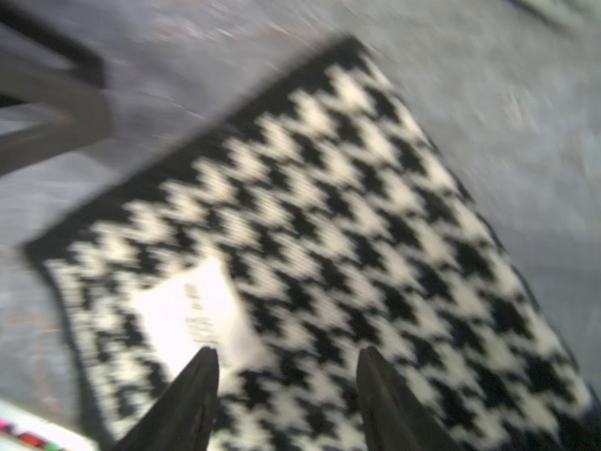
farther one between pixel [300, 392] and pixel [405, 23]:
pixel [405, 23]
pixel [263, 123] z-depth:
12 centimeters
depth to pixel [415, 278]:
12 centimeters
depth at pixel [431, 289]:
12 centimeters
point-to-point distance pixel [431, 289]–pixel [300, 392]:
7 centimeters
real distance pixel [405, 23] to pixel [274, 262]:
17 centimeters
